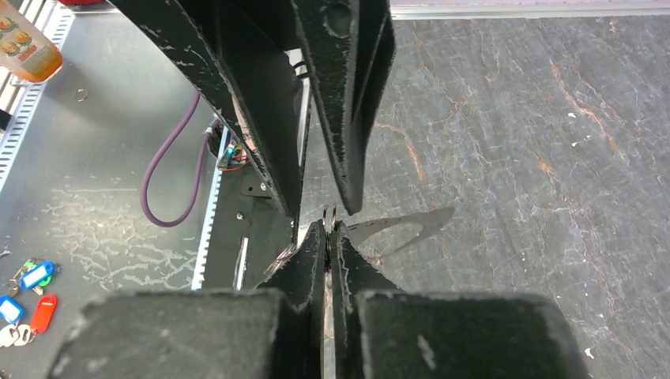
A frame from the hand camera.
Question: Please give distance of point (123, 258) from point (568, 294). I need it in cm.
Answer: 57.4 cm

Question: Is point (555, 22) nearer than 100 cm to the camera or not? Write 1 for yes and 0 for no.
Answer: 1

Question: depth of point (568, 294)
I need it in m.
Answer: 0.406 m

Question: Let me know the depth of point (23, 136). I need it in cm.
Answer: 55.2 cm

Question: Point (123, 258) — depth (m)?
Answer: 0.466 m

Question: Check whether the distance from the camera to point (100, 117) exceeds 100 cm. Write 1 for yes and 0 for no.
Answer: 0

